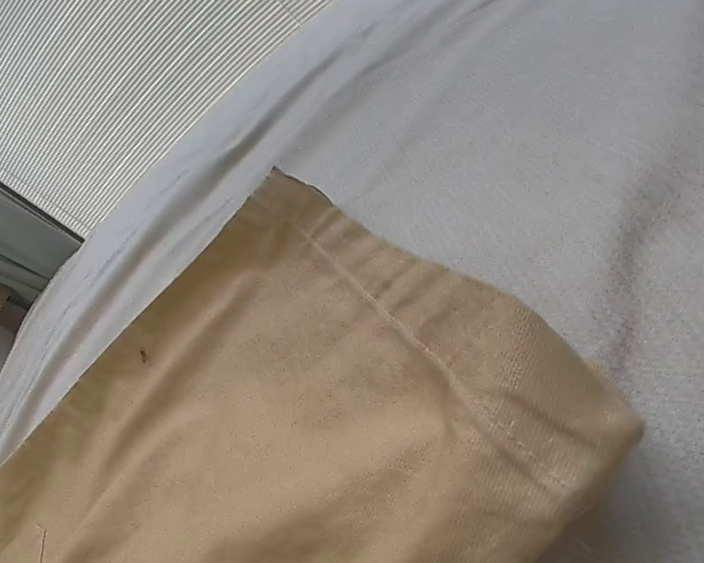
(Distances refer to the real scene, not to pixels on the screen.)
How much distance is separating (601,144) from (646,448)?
0.116 m

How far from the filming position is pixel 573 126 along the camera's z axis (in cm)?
18.0

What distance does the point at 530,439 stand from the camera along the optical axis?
0.081m

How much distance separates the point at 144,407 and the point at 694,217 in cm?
24.1

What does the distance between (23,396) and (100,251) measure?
316 mm

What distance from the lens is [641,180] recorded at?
14.0 cm

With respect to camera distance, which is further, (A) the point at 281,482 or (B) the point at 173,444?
(B) the point at 173,444

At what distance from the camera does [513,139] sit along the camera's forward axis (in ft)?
0.652

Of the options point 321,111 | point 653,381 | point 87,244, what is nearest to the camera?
point 653,381

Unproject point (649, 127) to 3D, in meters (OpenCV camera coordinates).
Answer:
(0.104, -0.060, 0.154)

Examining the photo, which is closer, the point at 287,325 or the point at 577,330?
the point at 577,330

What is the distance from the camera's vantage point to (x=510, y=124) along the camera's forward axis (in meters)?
0.208

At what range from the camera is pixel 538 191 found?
0.166 meters

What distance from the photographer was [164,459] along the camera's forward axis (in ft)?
0.578

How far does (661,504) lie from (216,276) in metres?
0.232

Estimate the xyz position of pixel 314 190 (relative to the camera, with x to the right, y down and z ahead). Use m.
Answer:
(-0.019, -0.047, 0.245)

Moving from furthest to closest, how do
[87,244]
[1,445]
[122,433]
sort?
1. [87,244]
2. [1,445]
3. [122,433]

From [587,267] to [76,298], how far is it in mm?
768

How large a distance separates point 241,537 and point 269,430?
1.93 inches

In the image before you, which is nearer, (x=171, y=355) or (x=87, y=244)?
(x=171, y=355)

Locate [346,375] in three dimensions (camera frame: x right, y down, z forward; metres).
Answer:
(-0.002, 0.029, 0.141)

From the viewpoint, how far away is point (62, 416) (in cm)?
25.7

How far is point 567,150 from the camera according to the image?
172mm
